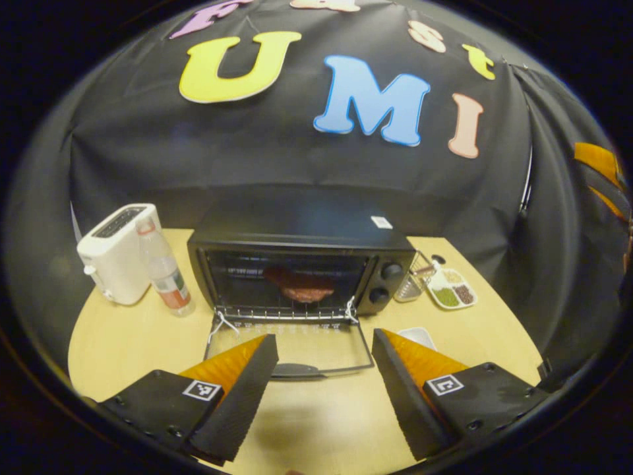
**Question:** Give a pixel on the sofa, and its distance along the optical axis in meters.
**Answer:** This photo doesn't show any sofa.

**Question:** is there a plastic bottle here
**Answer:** Yes.

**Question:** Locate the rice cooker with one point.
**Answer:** This photo doesn't show any rice cooker.

